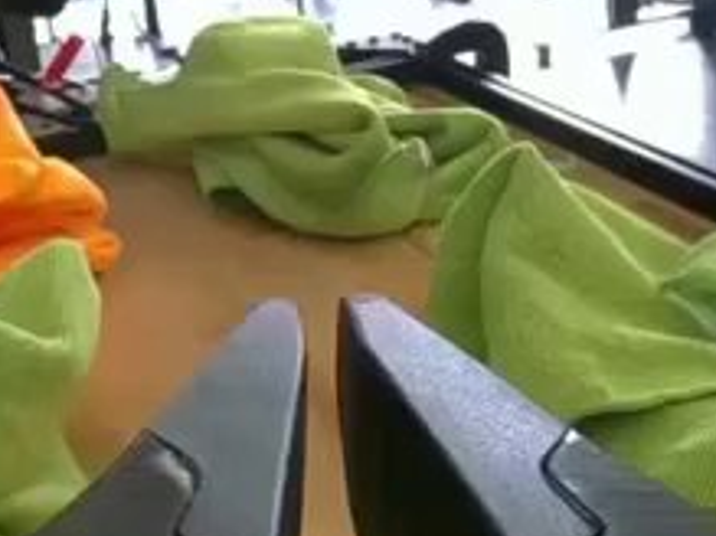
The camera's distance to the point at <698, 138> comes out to 2.956 metres.
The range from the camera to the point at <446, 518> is 0.075 metres.
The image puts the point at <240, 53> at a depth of 0.642 metres.
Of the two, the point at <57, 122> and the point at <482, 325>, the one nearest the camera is the point at <482, 325>.
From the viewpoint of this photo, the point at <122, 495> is 0.066 metres away.
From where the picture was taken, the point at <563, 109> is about 0.701 metres away.
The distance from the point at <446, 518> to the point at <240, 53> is 0.591 metres.
